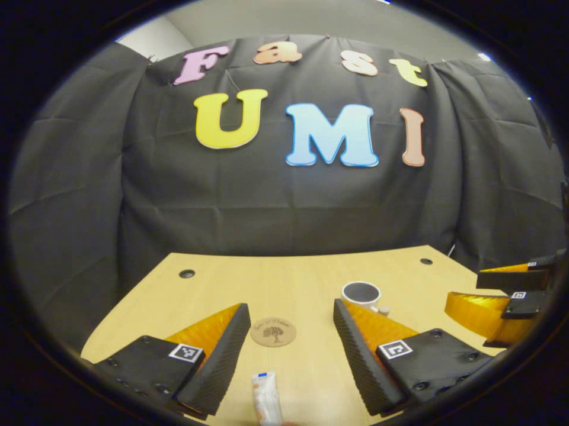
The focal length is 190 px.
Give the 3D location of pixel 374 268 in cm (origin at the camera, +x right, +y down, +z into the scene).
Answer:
(31.9, 22.3, 59.0)

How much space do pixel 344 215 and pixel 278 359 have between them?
0.701 meters

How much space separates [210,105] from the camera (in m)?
0.748

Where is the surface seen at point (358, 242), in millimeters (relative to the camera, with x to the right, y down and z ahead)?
(351, 159, 838)

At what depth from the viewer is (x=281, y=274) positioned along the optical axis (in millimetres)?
582

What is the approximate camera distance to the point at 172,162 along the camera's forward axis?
2.613ft

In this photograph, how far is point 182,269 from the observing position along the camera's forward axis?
574mm

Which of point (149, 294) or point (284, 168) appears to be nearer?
point (149, 294)

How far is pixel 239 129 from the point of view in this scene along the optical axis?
30.32 inches

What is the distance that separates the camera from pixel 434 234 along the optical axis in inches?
29.92

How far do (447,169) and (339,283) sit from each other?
868 mm

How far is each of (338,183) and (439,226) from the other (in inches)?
24.38

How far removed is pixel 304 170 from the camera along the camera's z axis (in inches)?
31.32

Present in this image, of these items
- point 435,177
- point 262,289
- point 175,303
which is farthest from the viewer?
point 435,177

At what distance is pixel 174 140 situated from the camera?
0.780m

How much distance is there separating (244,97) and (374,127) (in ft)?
2.072

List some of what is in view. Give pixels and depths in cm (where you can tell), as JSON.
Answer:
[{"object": "white toothpaste tube", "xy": [266, 399]}, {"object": "round brown coaster", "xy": [273, 331], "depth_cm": 33.0}, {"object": "white cup", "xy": [361, 294], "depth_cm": 36.4}, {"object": "wooden desktop", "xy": [296, 278], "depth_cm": 56.0}]

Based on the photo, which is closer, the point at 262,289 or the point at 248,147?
the point at 262,289
